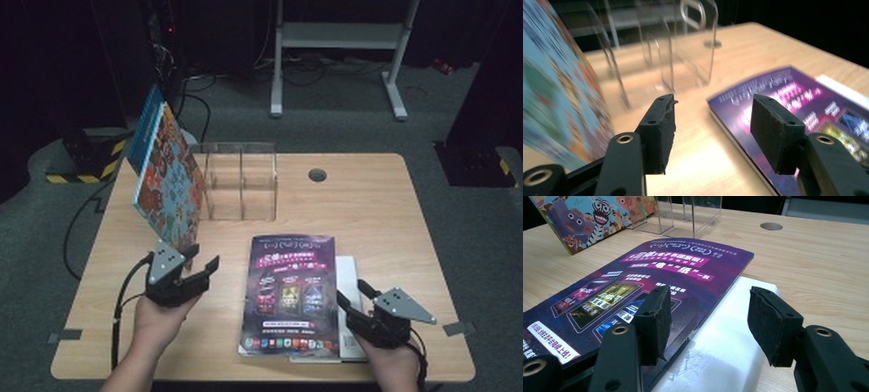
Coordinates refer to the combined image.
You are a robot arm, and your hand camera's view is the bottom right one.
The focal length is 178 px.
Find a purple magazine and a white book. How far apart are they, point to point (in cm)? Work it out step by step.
Purple magazine: pixel (645, 282), depth ≈ 18.3 cm
White book: pixel (726, 339), depth ≈ 13.7 cm
Difference across the image ≈ 8.9 cm
Depth difference = 18.3 - 13.7 = 4.6 cm
Distance = √(difference across the image² + depth difference²) = √(8.9² + 4.6²) = 10.0 cm
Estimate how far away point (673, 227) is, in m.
0.408
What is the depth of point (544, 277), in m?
0.283
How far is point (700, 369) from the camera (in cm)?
12.0
